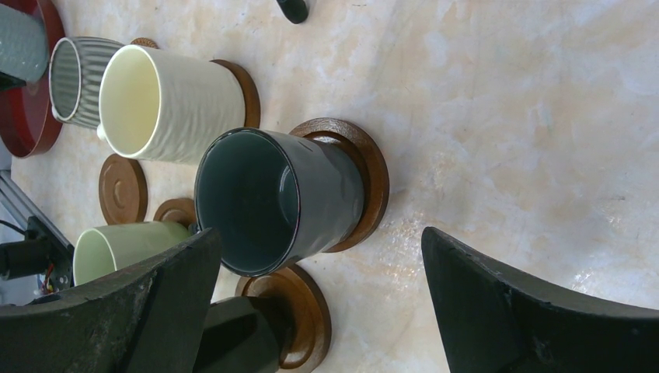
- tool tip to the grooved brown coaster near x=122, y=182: 16.1 in
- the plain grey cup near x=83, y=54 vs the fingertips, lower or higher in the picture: higher
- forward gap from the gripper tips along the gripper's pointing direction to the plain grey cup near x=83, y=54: 9.5 in
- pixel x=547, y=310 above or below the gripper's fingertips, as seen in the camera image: below
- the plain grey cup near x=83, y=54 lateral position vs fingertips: left by 9.6 in
